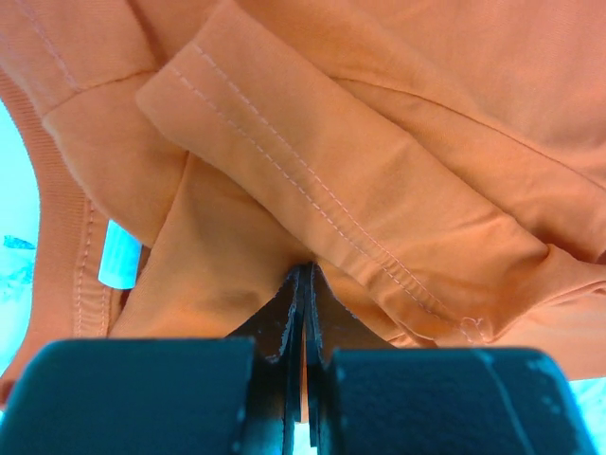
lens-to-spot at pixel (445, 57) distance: 4.8 inches
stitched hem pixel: (312, 204)
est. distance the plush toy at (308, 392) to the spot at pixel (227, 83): not in the image
